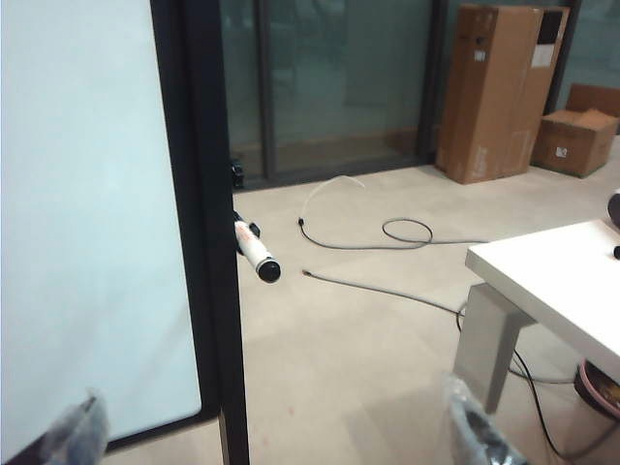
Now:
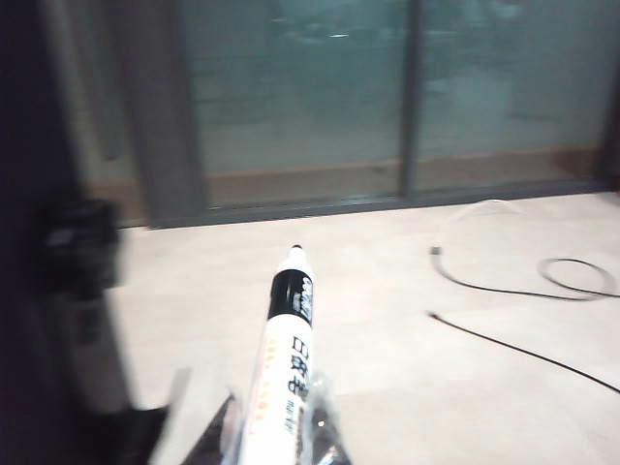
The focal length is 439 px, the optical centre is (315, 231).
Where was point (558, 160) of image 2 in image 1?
[387, 140]
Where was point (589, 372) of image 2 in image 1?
[420, 297]
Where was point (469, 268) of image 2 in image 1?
[329, 233]
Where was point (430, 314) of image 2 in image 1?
[304, 272]
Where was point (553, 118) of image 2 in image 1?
[381, 106]
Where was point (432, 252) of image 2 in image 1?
[299, 223]
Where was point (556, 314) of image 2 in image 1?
[395, 260]
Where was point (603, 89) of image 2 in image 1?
[415, 81]
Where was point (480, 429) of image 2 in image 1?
[350, 348]
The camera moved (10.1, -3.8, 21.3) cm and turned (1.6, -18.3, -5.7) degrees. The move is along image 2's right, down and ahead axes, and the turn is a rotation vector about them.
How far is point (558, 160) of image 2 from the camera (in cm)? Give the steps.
Match in image 1: (387, 140)
Lens distortion: small
Corrected for the turn = (387, 140) rotated by (-1.6, 18.3, 5.7) degrees = (553, 159)
Parallax in x = 553 - 558 = -5 px, too small to triangulate
Estimated depth ~ 221.5 cm
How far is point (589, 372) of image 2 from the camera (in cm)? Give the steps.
Match in image 1: (420, 297)
Lens distortion: small
Corrected for the turn = (420, 297) rotated by (-1.6, 18.3, 5.7) degrees = (578, 339)
Parallax in y = 339 - 372 = -33 px
Pixels from centre = 339 - 231 = 108 px
Depth = (focal length * move down - pixels from centre * move ahead) / parallax = (439 * (-3.8) - 108 * 21.3) / (-33) = (-1668.2 - 2300.4) / (-33) = -3968.6 / (-33) = 120.3 cm
